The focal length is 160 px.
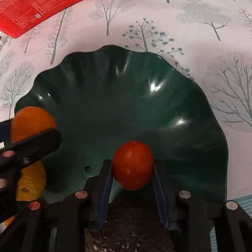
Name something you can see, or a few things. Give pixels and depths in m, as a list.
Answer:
- dark brown rough-skinned fruit (129, 247): 0.075 m
- tomato (133, 169): 0.106 m

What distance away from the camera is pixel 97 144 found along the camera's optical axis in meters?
0.146

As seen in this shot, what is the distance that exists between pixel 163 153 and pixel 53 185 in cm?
12.0

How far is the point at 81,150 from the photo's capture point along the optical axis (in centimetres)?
15.0

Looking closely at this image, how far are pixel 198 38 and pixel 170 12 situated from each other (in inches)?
2.34

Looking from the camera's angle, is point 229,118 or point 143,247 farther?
point 229,118

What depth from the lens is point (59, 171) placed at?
15.3cm

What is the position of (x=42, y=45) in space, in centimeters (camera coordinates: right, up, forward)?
(-14.8, 13.9, 22.5)

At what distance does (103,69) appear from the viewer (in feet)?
0.496

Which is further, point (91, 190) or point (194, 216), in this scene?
point (91, 190)

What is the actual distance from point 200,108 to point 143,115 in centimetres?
4.9

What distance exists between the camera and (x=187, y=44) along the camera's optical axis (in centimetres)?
15.1

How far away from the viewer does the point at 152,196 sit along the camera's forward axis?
121mm

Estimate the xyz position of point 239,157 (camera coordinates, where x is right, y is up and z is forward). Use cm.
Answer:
(10.3, -2.9, 11.5)

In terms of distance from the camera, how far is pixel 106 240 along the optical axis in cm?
8.0

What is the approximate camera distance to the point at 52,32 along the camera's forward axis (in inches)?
8.93

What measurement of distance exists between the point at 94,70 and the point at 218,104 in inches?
5.00
